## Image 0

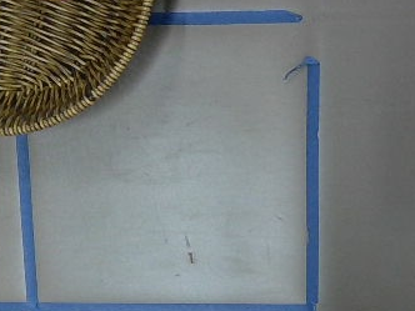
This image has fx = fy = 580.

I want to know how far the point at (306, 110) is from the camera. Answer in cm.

Roughly 45.6 cm from the viewpoint.

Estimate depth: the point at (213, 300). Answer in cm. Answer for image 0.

Looks like 47.6 cm.

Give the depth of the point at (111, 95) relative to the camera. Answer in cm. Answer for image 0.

48.0 cm.

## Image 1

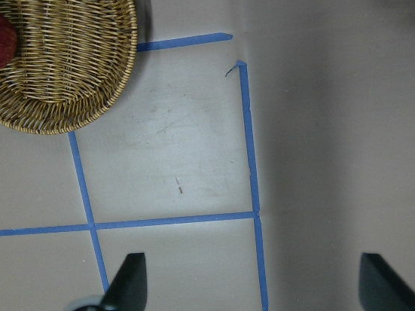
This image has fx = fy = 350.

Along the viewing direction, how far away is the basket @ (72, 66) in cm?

It's 43.9 cm away.

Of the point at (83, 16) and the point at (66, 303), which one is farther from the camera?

The point at (66, 303) is further.

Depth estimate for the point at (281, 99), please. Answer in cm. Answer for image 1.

43.1 cm.

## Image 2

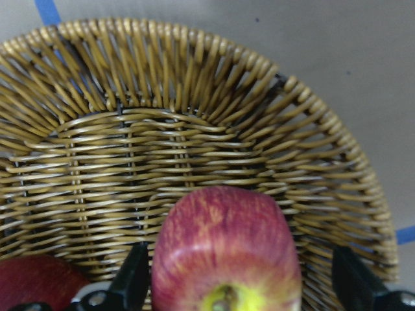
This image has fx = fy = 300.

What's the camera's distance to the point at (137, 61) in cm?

Looks like 13.1 cm.

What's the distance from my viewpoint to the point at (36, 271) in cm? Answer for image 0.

I'd estimate 49.8 cm.

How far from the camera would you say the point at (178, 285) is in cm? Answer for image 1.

Close to 51.7 cm.

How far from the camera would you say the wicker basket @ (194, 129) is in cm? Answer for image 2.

The depth is 15.8 cm.

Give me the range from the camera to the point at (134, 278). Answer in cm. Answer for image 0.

It's roughly 48.6 cm from the lens.

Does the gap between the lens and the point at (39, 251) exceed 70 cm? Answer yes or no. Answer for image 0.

no

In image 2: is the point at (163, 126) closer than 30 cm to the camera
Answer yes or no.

yes

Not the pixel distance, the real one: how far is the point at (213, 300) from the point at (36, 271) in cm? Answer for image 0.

Around 14.9 cm.

